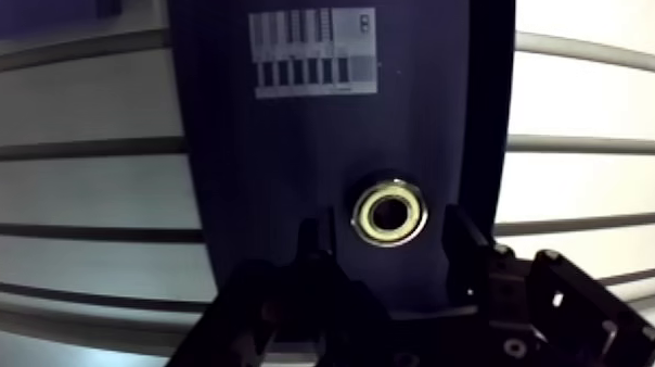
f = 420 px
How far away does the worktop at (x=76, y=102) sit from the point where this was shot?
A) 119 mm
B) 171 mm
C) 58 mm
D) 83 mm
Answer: B)
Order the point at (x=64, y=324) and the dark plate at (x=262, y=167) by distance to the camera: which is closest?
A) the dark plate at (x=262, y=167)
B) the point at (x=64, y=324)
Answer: A)
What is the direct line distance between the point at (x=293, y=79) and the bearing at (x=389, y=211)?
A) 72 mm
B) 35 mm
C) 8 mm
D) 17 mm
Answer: A)
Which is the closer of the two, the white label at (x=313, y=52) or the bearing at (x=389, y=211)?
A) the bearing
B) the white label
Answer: B)
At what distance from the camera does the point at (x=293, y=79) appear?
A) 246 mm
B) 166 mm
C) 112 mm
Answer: B)
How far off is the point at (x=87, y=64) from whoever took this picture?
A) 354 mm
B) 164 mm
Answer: B)
